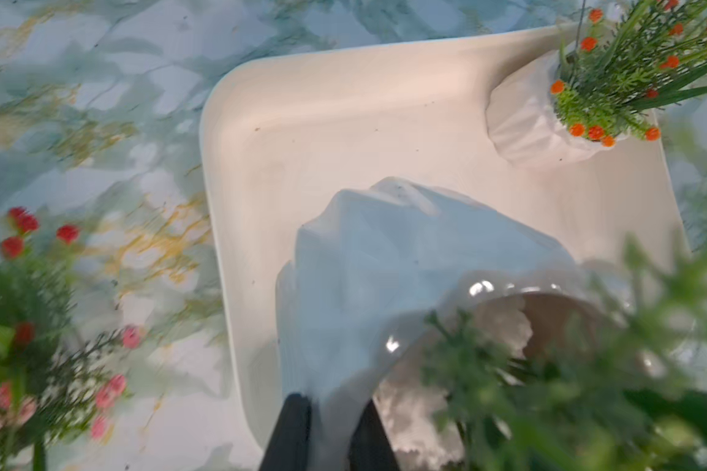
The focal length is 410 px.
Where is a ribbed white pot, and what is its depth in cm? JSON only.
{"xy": [531, 138], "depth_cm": 34.5}
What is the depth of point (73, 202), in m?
0.314
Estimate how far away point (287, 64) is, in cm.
29.1
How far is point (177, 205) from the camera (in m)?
0.329
